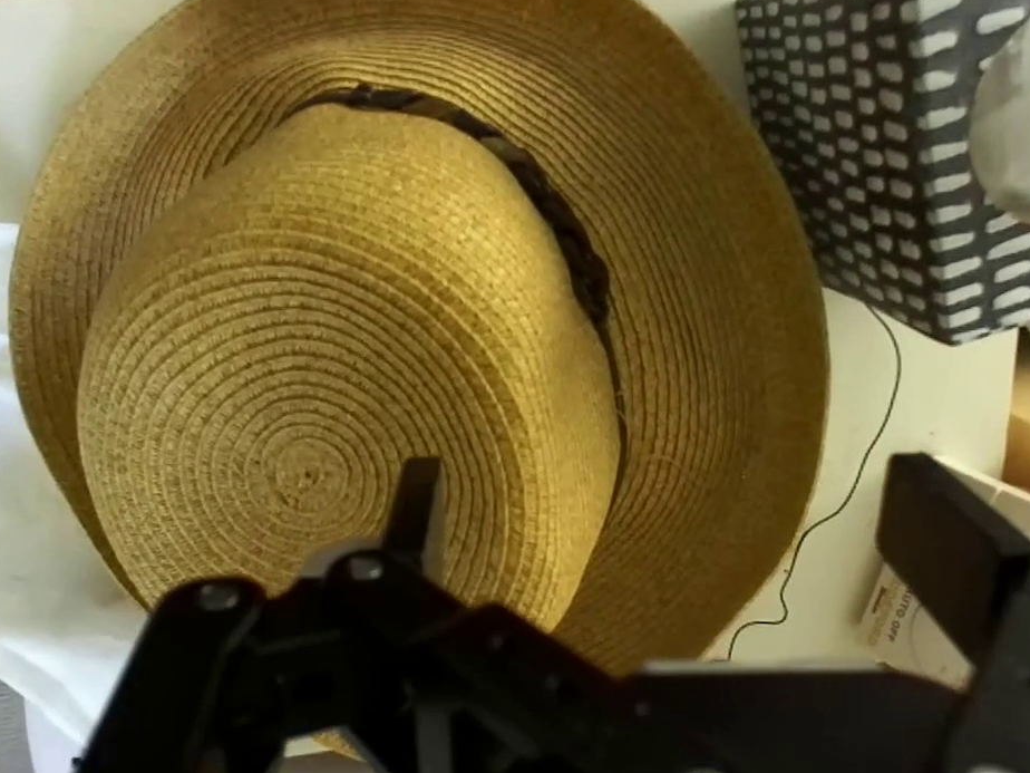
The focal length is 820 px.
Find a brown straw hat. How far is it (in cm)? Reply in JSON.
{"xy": [413, 233], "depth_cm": 20.4}
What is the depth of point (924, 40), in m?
0.211
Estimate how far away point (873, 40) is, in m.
0.232
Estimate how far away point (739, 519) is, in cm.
30.6
